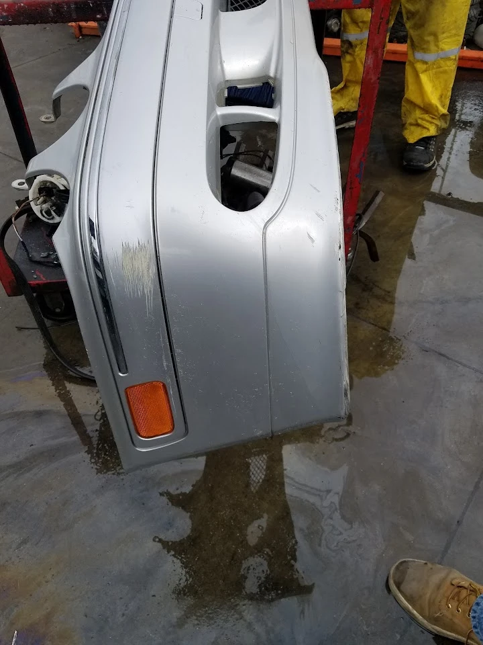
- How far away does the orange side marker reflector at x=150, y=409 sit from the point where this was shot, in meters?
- about 1.216 meters
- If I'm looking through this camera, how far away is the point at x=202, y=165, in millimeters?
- about 1180 millimeters
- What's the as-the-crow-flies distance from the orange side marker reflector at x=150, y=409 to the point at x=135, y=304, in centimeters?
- about 19.9 centimeters
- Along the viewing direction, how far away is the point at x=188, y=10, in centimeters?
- about 138.5 centimeters
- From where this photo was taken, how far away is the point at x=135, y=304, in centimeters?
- about 115.1 centimeters
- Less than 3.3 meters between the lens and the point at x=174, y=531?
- yes
